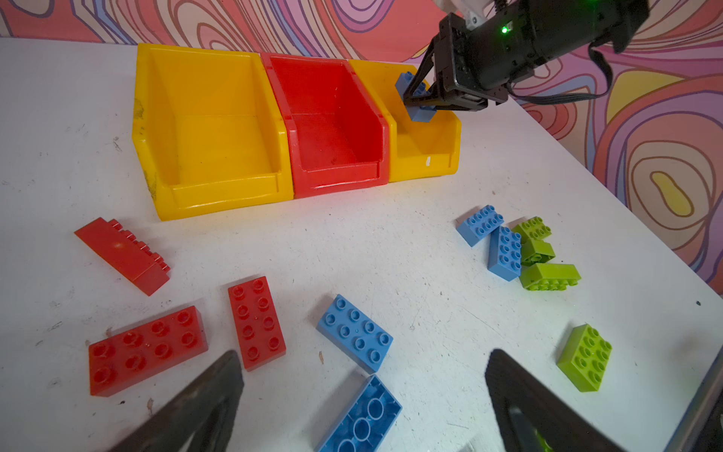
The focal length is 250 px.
**Question:** As seen in the picture, which way should the gripper move horizontally to close the gap between itself and the red lego @ (126, 253)?
**Answer:** Left.

**Question:** Hey, can you tell me whether the yellow bin @ (209, 130) is closer to the camera or farther from it than the red lego @ (126, 253)?
**Answer:** Farther.

**Question:** In the frame, which way do you look from the studs-up red brick @ (262, 344) to find the red lego @ (126, 253): down or up?
**Answer:** Up.

**Question:** In this photo, with respect to the studs-up red brick @ (262, 344), does the red lego @ (126, 253) appear left or right?
**Answer:** Left.

**Question:** vertically in the picture, does the red lego @ (126, 253) go down or up to reach the yellow bin @ (209, 130)?
**Answer:** Up.

**Question:** Is the yellow bin @ (209, 130) right or left of the gripper's fingertips from this viewpoint?
**Answer:** Left.

**Question:** Tell me the move, in the camera's own directions (left/right, up/down, forward/back), that brings the blue lego brick @ (345, 325) to where the studs-up red brick @ (262, 344) is. [m] Roughly is fine.
**Answer:** Left by 0.07 m, down by 0.01 m, back by 0.02 m.

